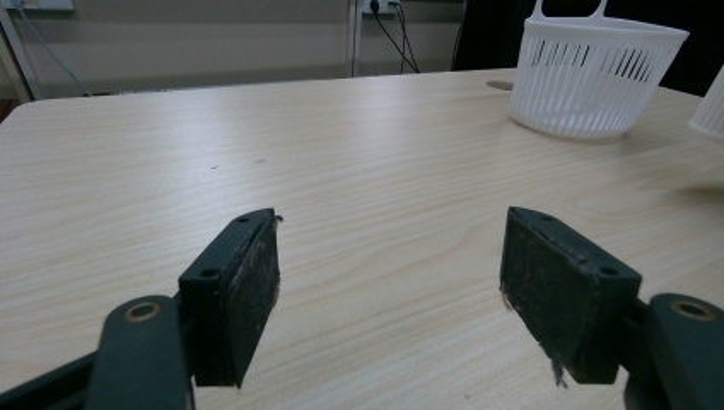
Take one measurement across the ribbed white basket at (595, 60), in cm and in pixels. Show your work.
Actual size ≈ 12.3 cm
Edge pixels: (521, 46), (649, 95)
Size in the image = √((649 − 521)² + (95 − 46)²) = 137 px
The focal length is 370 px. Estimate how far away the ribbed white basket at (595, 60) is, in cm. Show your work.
Depth = focal length × actual size ÷ size in the image = 370 × 12.3 ÷ 137 = 33.2 cm
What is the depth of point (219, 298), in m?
0.07
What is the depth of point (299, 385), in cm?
13.5
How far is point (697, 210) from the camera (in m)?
0.27
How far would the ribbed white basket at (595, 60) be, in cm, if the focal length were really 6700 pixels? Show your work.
Depth = focal length × actual size ÷ size in the image = 6700 × 12.3 ÷ 137 = 601.5 cm
